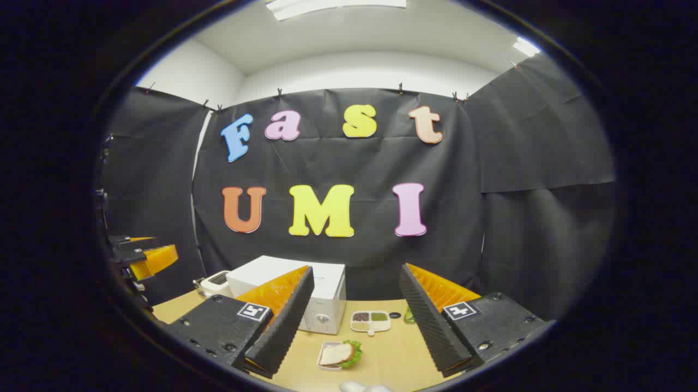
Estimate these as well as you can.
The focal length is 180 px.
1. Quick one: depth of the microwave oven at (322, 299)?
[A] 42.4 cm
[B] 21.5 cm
A
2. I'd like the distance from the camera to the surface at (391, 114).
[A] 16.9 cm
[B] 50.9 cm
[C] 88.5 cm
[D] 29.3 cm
C
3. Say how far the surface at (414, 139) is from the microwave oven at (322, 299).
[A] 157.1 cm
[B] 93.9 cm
B
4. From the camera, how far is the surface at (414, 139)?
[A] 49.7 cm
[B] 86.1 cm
B
